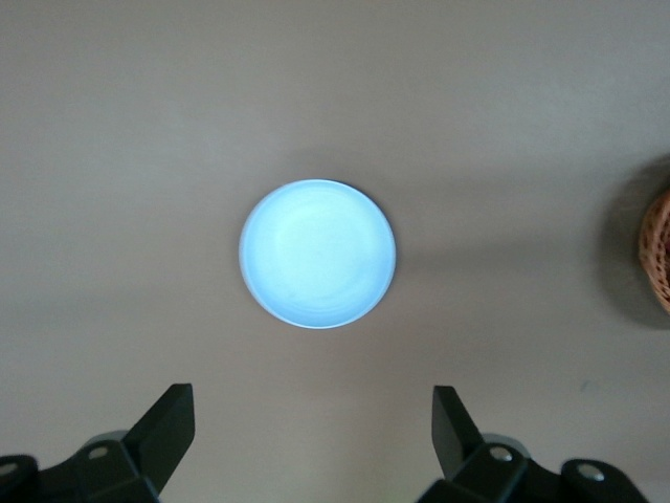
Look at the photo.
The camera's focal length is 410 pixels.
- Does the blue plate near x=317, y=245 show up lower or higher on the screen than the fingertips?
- The blue plate near x=317, y=245 is higher in the frame.
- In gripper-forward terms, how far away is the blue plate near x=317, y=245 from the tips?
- Around 0.383 metres to go.
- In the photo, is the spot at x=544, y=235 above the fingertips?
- Yes.
